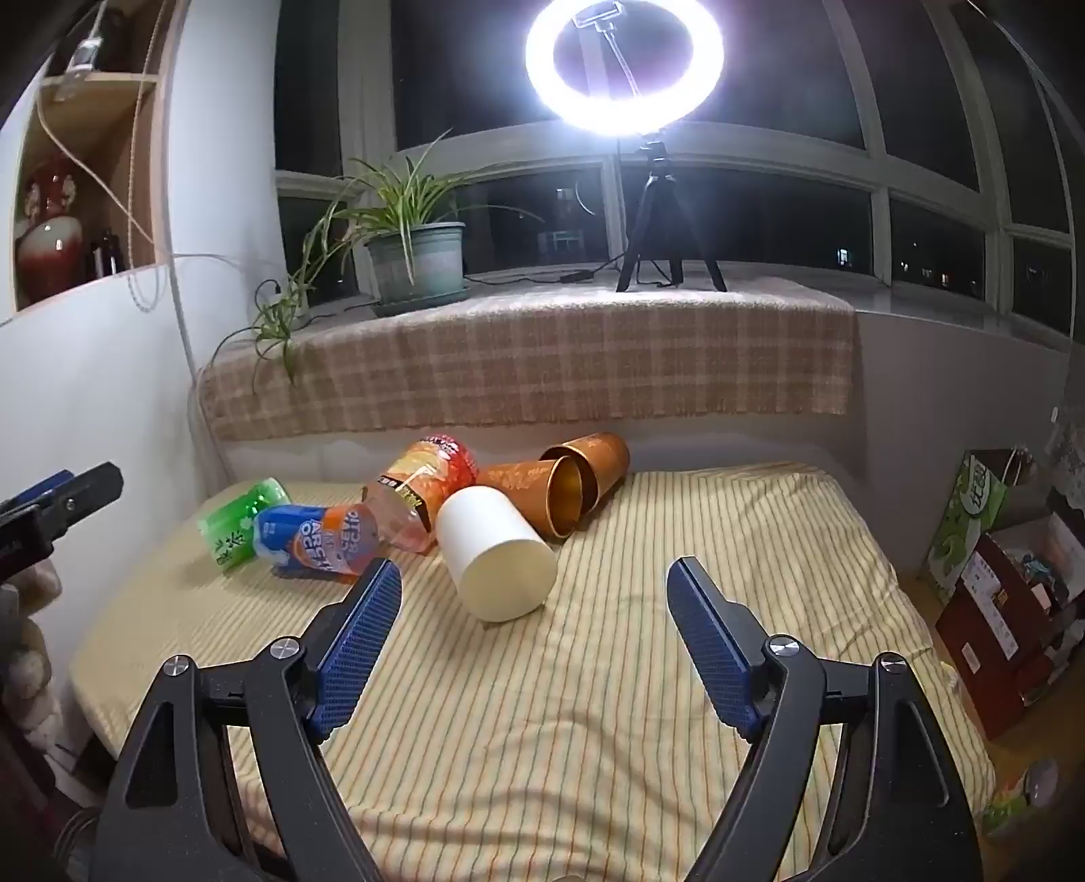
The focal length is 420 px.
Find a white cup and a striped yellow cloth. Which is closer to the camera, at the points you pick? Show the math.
White cup: pixel (502, 570), depth ~ 27.6 cm
Striped yellow cloth: pixel (555, 742), depth ~ 20.2 cm
Depths: 20.2 < 27.6
Closer: striped yellow cloth
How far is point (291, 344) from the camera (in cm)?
47.5
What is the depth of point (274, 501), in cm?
39.3
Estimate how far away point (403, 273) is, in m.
0.510
